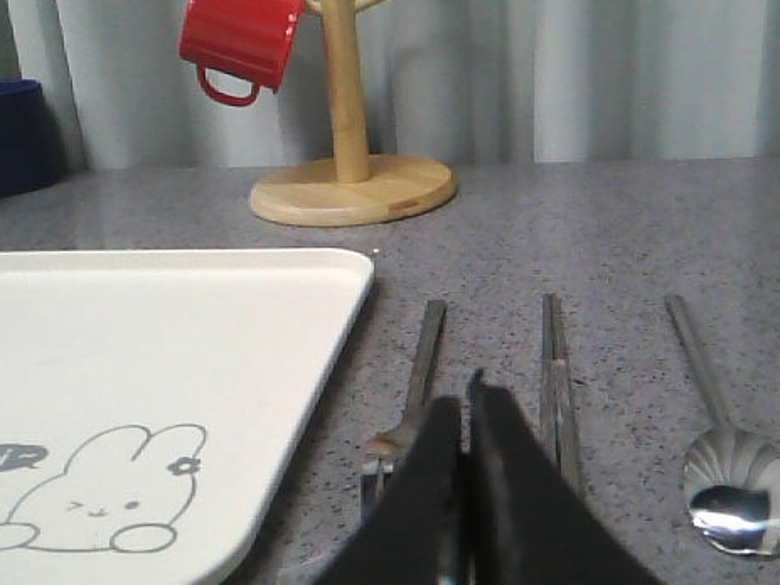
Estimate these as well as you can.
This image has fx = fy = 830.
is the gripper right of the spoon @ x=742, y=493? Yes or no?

No.

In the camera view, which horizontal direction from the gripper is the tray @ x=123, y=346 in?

left

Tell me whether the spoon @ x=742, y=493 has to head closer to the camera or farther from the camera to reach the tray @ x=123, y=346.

farther

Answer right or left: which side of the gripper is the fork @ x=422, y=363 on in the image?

left

